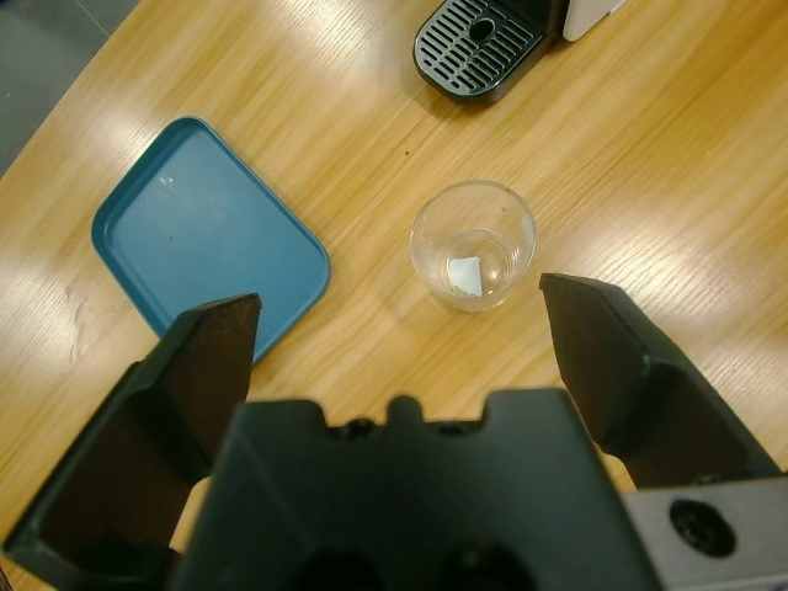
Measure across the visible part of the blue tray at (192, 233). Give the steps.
Physical size ≈ 17.4 cm
Edges: (140, 312), (269, 188)
Apparent size = √((269 − 140)² + (312 − 188)²) = 179 px
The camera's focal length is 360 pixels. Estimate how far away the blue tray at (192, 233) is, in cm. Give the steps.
Distance from the camera = focal length × physical size / apparent size = 360 × 17.4 / 179 = 35.0 cm
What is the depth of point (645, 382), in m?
0.073
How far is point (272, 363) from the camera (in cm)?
32.6
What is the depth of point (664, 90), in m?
0.270
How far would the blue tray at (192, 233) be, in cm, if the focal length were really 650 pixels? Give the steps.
Distance from the camera = focal length × physical size / apparent size = 650 × 17.4 / 179 = 63.2 cm
